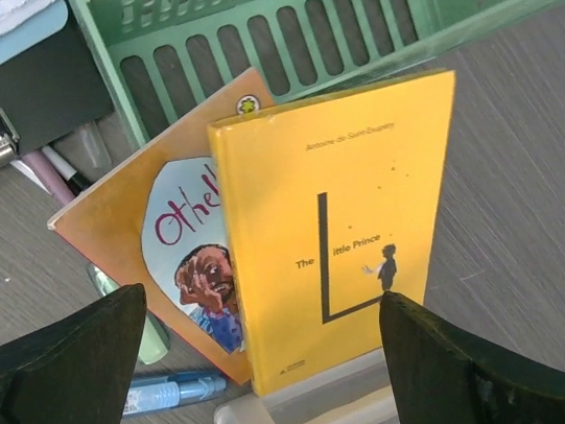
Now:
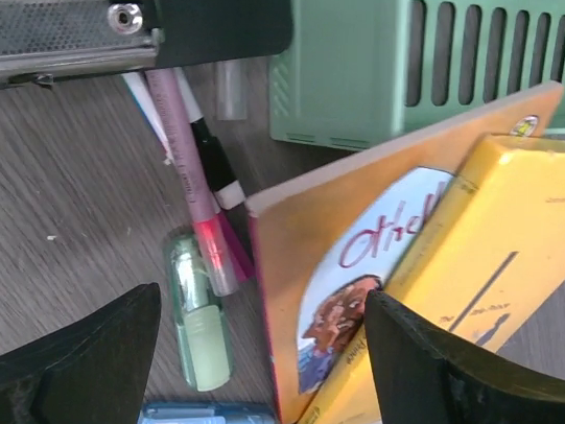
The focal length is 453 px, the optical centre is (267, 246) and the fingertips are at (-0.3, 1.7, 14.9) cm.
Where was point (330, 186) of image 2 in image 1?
[97, 195]
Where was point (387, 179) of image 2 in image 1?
[147, 177]
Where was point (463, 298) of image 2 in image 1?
[307, 242]
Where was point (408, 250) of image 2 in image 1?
[224, 218]
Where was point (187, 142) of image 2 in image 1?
[64, 193]
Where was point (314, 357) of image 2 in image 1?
[214, 319]
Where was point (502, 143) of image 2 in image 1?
[216, 125]
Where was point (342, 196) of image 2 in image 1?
[115, 198]
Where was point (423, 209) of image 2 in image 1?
[209, 186]
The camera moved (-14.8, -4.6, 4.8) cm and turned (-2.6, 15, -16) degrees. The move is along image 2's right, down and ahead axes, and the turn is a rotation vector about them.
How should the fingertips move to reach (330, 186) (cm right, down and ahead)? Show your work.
Match in image 1: (97, 195)
Lens distortion: small
Without the rotation = (97, 195) rotated by (2.6, -15, 16) degrees = (-29, 95)
Shift in x = -29 - 330 = -359 px
Pixels from centre = -29 - 267 = -296 px
Depth = (focal length × move right - pixels from centre × move ahead) / shift = (453 × (-14.8) - (-296) × 4.8) / (-359) = (-6704.4 - (-1420.8)) / (-359) = -5283.6 / (-359) = 14.7 cm
Right of the camera = (x - centre x) × depth / focal length = (330 - 267) × 14.7 / 453 = 2.0 cm
Down from the camera = (y - centre y) × depth / focal length = (186 - 246) × 14.7 / 453 = -1.9 cm
From the fingertips = (right, down, depth) - fingertips = (2.0, -1.9, 14.7) - (-0.3, 1.7, 14.9) = (2.3, -3.6, -0.2) cm
Is that point where the fingertips would close? no
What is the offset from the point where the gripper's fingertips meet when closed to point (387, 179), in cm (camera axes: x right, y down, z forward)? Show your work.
Match in image 1: (147, 177)
Lens distortion: small
Without the rotation = (147, 177) rotated by (2.6, -15, 16) degrees = (38, 95)
Shift in x = 38 - 387 = -349 px
Pixels from centre = 38 - 267 = -229 px
Depth = (focal length × move right - pixels from centre × move ahead) / shift = (453 × (-14.8) - (-229) × 4.8) / (-349) = (-6704.4 - (-1099.2)) / (-349) = -5605.2 / (-349) = 16.1 cm
Right of the camera = (x - centre x) × depth / focal length = (387 - 267) × 16.1 / 453 = 4.3 cm
Down from the camera = (y - centre y) × depth / focal length = (179 - 246) × 16.1 / 453 = -2.4 cm
From the fingertips = (right, down, depth) - fingertips = (4.3, -2.4, 16.1) - (-0.3, 1.7, 14.9) = (4.6, -4.1, 1.2) cm
Is that point where the fingertips would close? no
